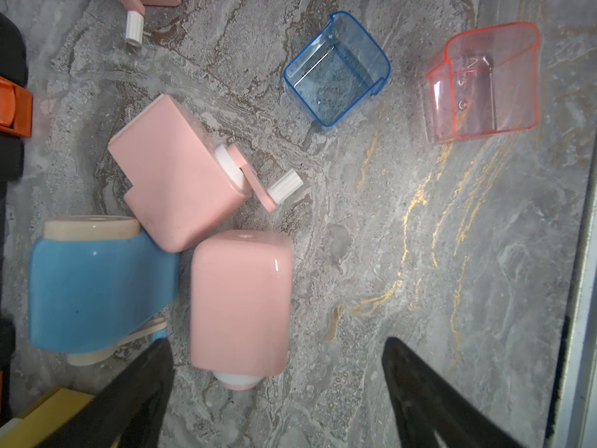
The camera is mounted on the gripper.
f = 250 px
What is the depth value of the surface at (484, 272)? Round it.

21cm

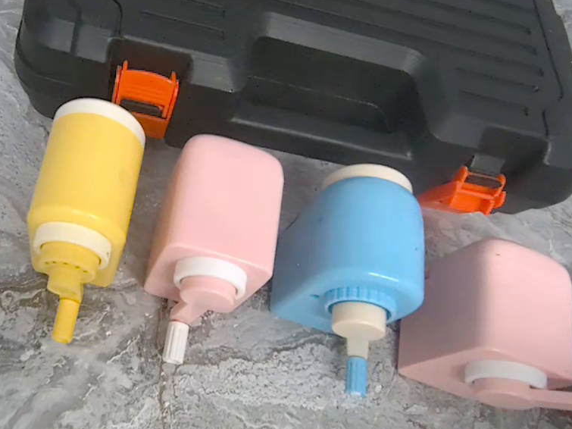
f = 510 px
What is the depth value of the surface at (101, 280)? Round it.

27cm

